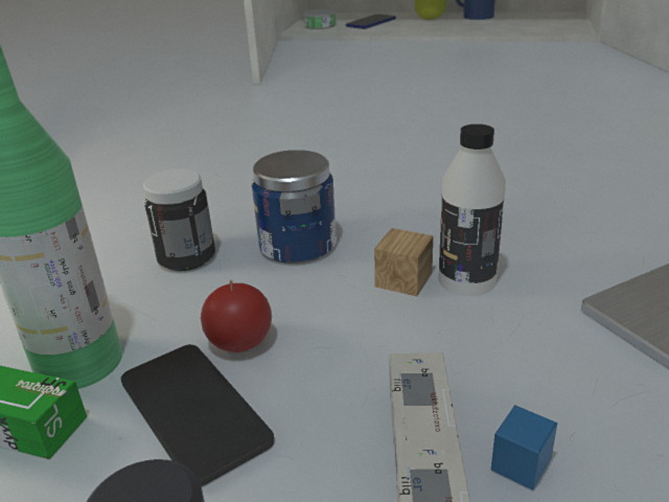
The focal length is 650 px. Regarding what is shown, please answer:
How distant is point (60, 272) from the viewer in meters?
0.496

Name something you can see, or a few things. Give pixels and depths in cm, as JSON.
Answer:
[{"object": "cube", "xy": [404, 261], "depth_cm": 62.8}, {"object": "jar", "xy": [294, 206], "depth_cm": 66.4}, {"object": "bottle", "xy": [471, 215], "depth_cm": 59.3}]

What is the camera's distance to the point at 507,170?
0.887 m

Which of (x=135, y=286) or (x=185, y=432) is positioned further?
(x=135, y=286)

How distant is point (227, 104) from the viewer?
1202 mm

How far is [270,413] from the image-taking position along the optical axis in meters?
0.513

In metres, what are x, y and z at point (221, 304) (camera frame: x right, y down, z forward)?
(-0.097, 0.046, 0.552)

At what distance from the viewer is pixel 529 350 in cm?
56.3

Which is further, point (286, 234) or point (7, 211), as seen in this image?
point (286, 234)

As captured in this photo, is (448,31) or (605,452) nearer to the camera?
(605,452)

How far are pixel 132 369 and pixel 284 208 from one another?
0.722 feet

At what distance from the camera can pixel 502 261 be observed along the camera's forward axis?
2.261 ft

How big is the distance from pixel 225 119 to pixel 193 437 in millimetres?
745

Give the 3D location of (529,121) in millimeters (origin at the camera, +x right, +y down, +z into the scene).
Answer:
(315, -209, 1046)

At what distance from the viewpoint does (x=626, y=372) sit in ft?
1.752

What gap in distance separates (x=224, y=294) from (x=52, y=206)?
0.156 meters

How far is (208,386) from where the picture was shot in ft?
1.745

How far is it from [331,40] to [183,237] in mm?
1057
